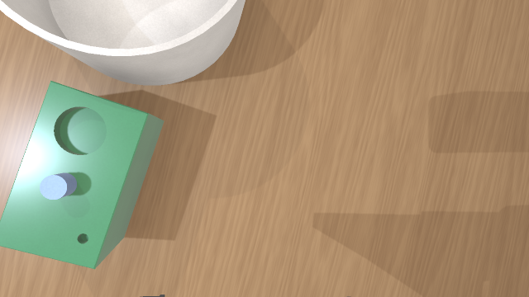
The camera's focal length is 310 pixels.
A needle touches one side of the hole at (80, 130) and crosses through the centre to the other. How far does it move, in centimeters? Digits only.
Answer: 2.2
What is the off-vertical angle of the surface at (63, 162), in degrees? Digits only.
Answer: 90
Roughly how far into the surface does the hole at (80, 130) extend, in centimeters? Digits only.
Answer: 0.6
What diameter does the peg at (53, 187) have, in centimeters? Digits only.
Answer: 1.0
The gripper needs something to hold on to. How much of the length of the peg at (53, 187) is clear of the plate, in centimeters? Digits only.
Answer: 1.0
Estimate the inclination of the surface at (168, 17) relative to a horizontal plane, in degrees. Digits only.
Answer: 0
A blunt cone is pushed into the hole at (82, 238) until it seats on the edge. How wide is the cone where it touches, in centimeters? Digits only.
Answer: 0.5
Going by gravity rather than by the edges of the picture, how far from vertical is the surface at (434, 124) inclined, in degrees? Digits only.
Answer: 90
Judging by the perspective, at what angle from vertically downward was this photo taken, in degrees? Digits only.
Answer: 10
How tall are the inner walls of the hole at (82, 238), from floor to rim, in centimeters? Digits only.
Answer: 0.4
